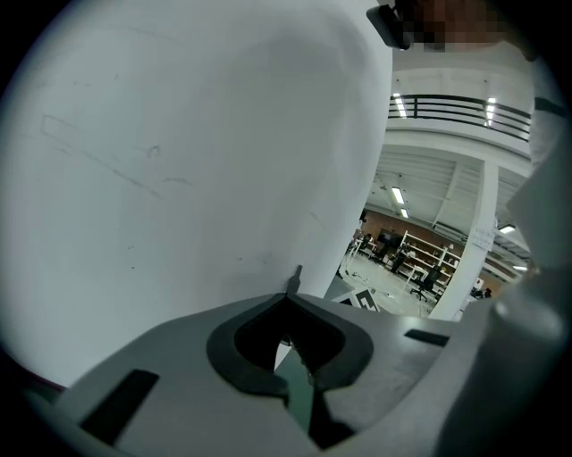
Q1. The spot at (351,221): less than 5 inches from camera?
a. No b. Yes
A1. a

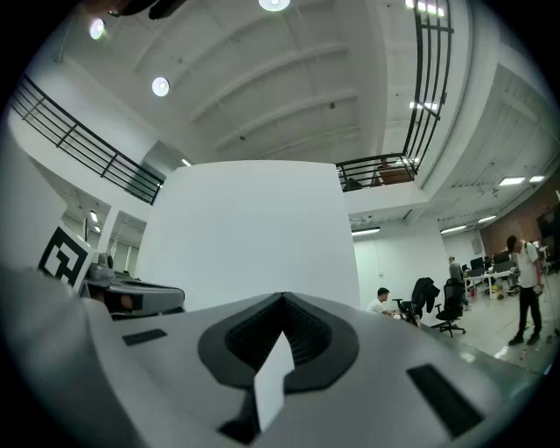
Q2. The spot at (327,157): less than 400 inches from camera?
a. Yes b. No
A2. a

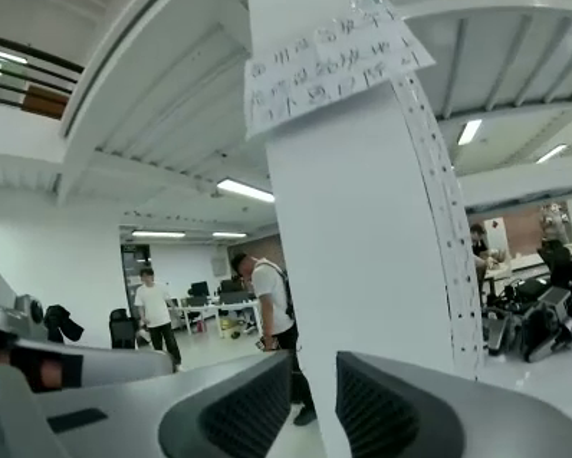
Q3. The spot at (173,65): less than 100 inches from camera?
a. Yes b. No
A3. a

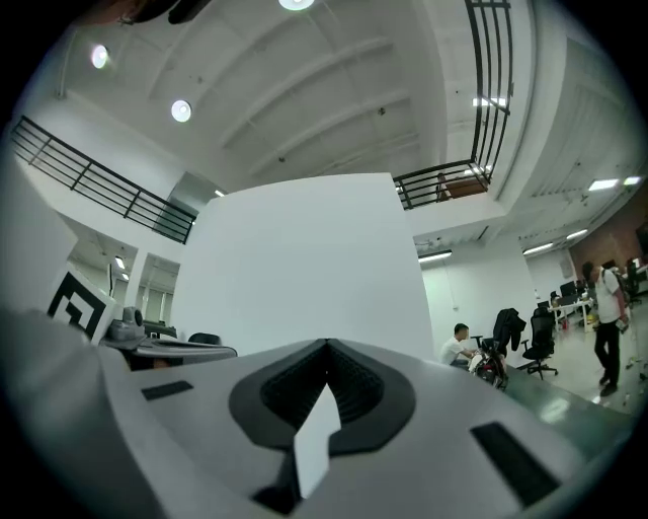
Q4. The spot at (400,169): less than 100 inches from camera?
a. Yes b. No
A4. b

